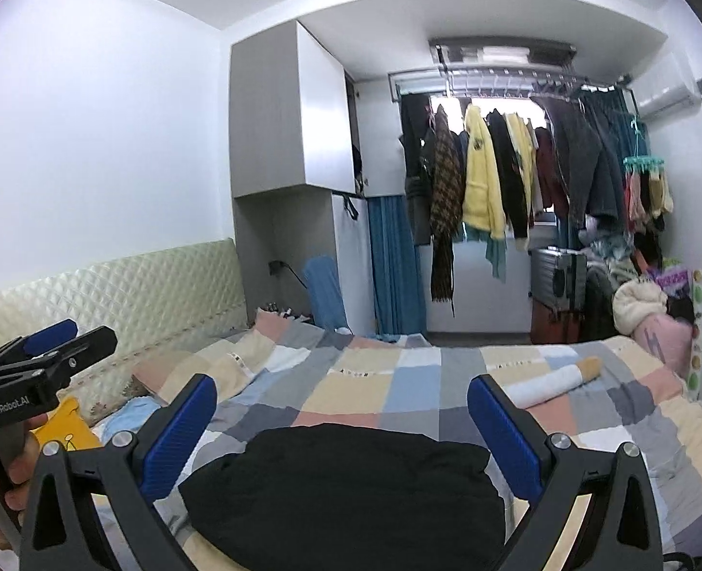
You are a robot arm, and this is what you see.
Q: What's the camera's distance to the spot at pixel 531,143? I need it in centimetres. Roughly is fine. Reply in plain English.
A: In camera coordinates, the spot at pixel 531,143 has a depth of 128 cm.
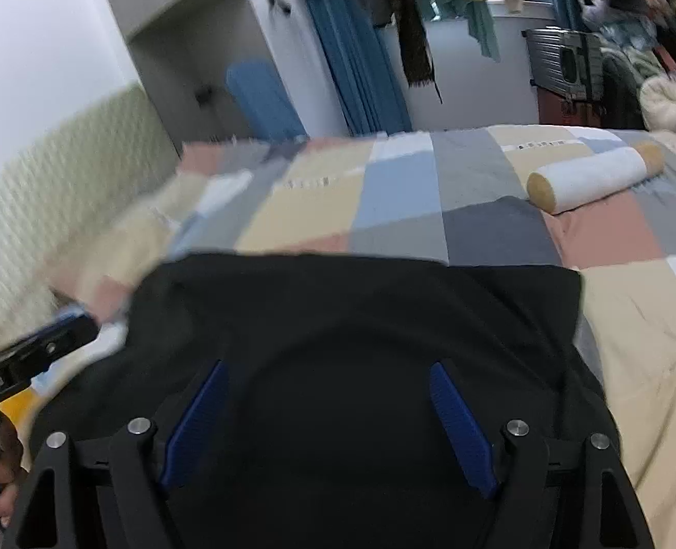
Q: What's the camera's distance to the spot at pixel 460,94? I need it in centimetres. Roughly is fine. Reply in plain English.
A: In camera coordinates, the spot at pixel 460,94 has a depth of 185 cm.
